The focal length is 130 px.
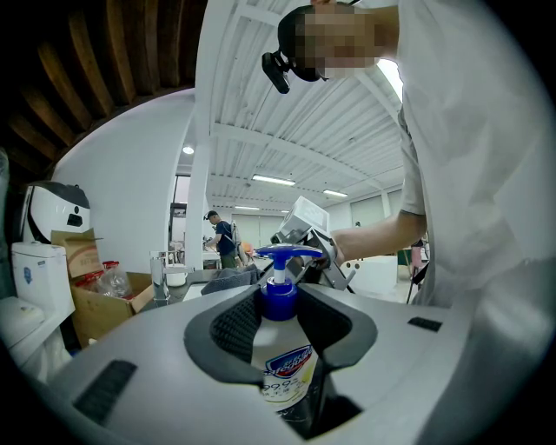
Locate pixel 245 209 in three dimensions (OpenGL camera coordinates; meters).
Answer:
(-1.147, 0.410, -4.635)

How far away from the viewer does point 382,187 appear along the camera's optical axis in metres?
3.85

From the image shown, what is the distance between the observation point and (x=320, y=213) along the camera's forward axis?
217 millimetres

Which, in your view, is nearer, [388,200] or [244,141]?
[244,141]

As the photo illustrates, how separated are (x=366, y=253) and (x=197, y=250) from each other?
1933 mm

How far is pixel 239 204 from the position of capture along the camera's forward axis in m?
4.30

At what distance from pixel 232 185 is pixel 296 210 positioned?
3.99 meters

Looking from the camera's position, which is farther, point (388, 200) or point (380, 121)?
point (388, 200)

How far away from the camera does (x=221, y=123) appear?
1.73 m

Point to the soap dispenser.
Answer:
(285,369)

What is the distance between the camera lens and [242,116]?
164.4 centimetres

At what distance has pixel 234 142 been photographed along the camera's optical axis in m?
2.17

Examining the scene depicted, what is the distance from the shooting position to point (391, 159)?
248.9cm

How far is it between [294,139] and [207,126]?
4.937 ft

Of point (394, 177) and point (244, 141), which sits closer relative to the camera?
point (244, 141)

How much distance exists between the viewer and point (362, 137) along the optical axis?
198.7 centimetres

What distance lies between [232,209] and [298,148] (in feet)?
10.28

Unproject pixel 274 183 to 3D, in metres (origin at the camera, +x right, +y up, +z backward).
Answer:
(-0.092, 1.116, -3.891)
